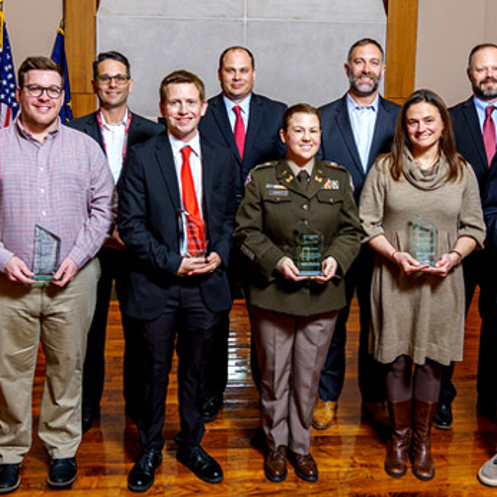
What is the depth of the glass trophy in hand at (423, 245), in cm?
292.2
